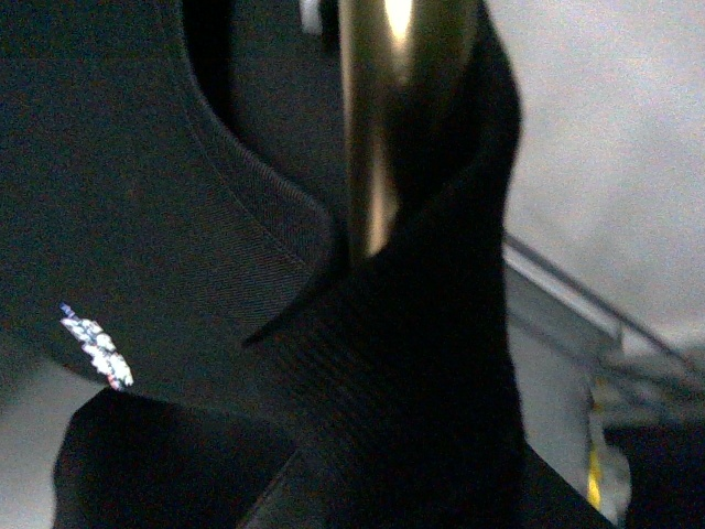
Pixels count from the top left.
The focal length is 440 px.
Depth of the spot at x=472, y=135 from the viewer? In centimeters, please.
~7.0 cm

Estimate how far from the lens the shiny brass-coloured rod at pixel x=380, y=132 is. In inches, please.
~2.7 in

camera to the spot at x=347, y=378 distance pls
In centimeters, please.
~6.0 cm

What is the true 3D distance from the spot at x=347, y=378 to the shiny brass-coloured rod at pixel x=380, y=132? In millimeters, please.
~38 mm

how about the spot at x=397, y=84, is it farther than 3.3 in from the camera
No

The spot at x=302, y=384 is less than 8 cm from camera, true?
Yes

